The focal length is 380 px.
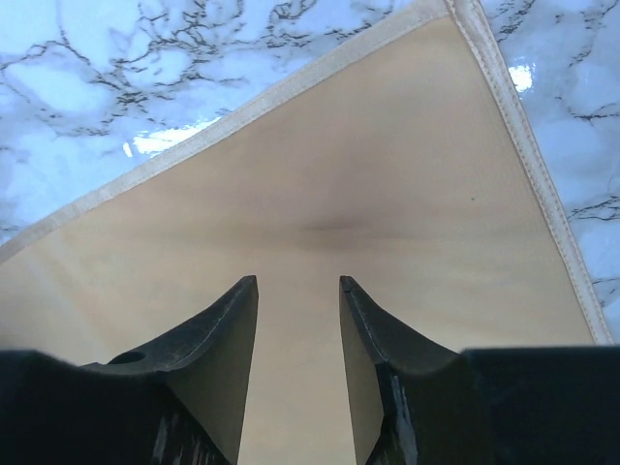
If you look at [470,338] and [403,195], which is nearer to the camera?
[403,195]

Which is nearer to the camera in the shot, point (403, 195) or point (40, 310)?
point (403, 195)

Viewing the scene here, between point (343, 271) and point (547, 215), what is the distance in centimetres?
9.2

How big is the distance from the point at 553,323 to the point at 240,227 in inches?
6.09

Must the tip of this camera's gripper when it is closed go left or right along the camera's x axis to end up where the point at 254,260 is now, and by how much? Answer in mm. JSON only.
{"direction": "left", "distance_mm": 24}

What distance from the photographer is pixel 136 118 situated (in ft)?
0.58

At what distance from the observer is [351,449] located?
0.767 feet

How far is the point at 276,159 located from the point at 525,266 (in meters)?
0.12

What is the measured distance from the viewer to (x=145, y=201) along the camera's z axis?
0.632ft

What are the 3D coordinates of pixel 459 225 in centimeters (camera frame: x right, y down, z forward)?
(6.4, -0.4, 16.6)

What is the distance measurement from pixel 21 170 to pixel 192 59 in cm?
11.8

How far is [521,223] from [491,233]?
0.041 feet

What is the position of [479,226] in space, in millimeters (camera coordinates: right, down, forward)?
(72, -4, 165)

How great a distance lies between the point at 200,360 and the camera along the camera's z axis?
2.89 inches

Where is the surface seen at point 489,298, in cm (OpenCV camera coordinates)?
(8.3, 3.0, 17.7)

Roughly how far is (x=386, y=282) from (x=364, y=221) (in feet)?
0.11

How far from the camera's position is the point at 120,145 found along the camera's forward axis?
184 mm

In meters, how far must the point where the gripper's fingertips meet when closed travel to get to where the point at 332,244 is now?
0.04

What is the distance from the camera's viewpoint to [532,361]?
0.03 m

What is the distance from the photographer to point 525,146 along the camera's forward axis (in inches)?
5.85

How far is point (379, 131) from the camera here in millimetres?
157

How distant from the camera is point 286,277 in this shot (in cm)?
19.3

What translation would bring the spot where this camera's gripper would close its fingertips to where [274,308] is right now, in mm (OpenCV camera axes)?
(-14, 20, 53)

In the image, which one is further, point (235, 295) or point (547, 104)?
point (547, 104)

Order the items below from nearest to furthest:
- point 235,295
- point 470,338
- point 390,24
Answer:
1. point 235,295
2. point 390,24
3. point 470,338

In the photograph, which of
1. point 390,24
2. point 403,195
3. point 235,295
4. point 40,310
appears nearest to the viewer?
point 235,295

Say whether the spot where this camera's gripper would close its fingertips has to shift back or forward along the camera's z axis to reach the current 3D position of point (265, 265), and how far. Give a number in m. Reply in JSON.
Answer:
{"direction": "forward", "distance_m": 0.044}
